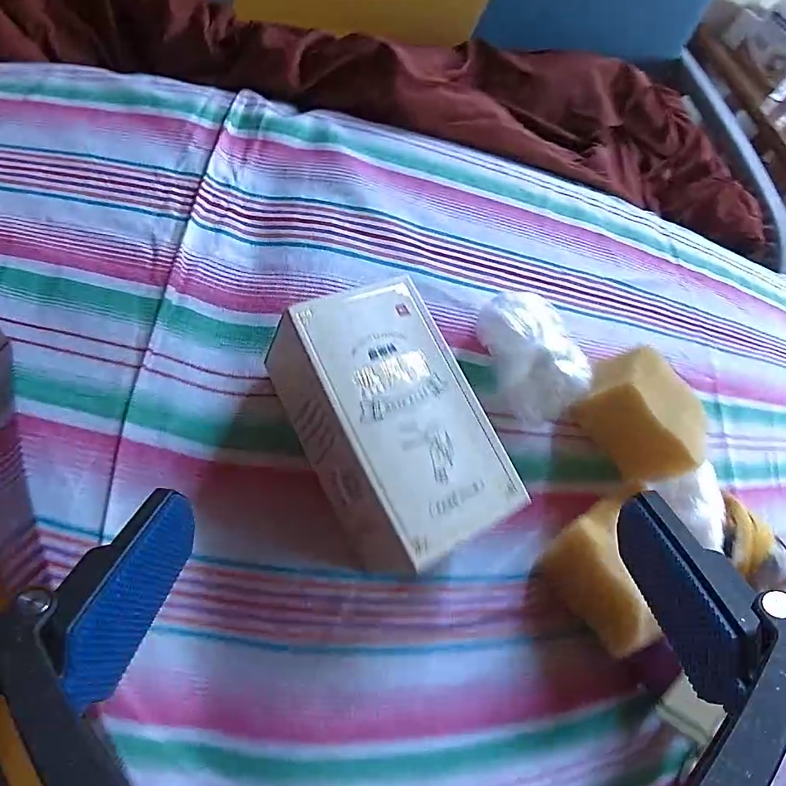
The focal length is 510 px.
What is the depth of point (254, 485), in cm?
18.6
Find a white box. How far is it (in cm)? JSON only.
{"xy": [409, 460], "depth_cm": 16.2}
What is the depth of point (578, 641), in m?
0.197
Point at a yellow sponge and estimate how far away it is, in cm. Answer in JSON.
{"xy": [640, 412], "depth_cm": 21.7}
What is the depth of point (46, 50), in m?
0.268
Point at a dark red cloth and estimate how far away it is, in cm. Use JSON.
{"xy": [589, 119], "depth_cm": 43.0}
